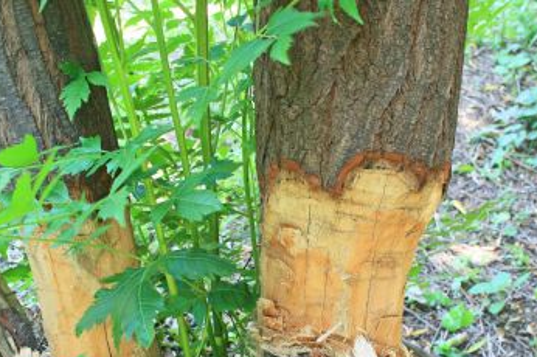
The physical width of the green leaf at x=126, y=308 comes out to 67 millimetres.
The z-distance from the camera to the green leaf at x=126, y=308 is 830 millimetres.
